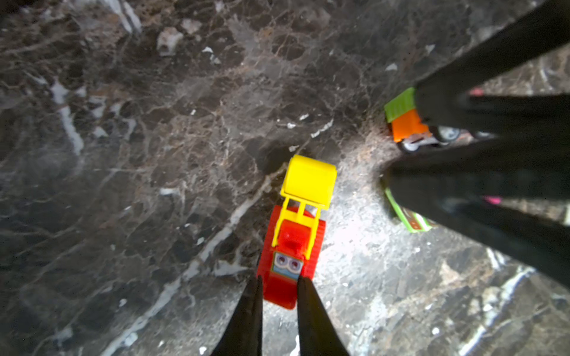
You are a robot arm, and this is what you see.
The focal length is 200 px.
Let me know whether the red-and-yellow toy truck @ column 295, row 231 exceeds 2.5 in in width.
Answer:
nope
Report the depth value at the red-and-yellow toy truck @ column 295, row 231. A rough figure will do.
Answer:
I'd say 4 in.
